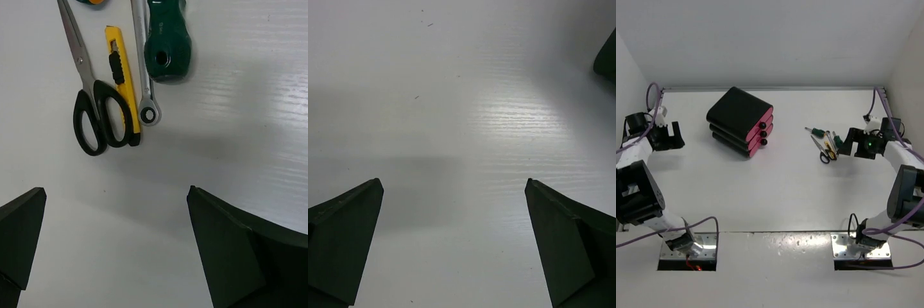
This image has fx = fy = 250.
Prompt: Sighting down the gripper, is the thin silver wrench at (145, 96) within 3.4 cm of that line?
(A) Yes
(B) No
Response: A

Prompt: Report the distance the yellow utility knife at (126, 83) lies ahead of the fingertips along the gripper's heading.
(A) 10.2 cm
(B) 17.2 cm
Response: A

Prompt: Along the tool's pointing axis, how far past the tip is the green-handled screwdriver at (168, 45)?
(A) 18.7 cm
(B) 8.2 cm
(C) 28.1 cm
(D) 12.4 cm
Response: B

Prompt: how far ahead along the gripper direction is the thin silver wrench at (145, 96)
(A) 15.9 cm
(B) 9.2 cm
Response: B

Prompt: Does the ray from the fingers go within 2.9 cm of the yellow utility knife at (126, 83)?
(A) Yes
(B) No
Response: A

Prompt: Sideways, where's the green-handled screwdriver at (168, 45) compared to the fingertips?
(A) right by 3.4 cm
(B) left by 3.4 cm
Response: A

